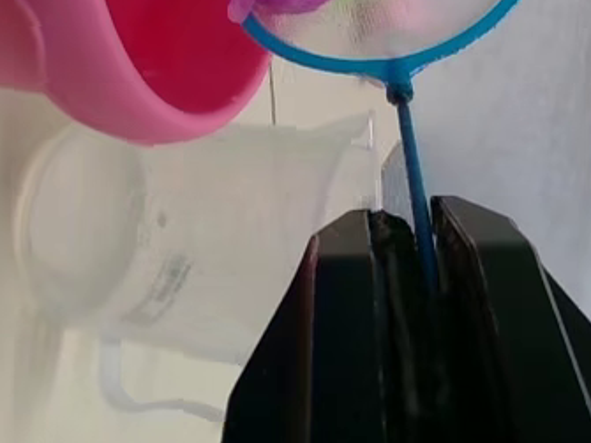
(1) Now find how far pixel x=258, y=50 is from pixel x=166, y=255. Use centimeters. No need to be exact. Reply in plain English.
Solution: The segment joining pixel x=166, y=255 and pixel x=258, y=50 has a length of 9cm.
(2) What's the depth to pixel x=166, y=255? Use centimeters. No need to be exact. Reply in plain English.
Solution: Relative to the camera, pixel x=166, y=255 sits at a depth of 24cm.
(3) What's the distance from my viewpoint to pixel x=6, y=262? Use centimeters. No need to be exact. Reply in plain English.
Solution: Seen from the camera, pixel x=6, y=262 lies at a depth of 25cm.
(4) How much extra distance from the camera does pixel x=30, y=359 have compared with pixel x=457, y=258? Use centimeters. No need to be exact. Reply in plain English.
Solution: Relative to pixel x=457, y=258, pixel x=30, y=359 is further back by 20cm.
